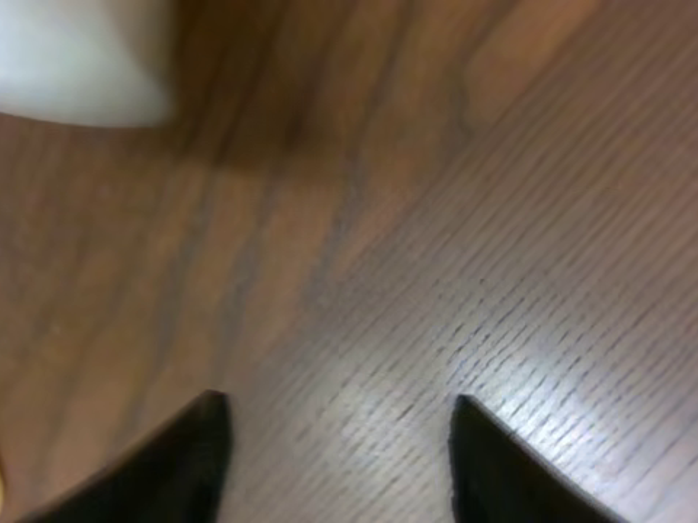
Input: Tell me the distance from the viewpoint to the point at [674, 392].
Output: About 16.4 cm.
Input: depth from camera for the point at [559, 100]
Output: About 14.1 cm.
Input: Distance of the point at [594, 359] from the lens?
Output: About 16.2 cm.
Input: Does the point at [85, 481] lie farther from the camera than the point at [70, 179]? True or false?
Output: True.
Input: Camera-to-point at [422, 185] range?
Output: About 14.9 cm.
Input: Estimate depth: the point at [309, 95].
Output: About 14.2 cm.
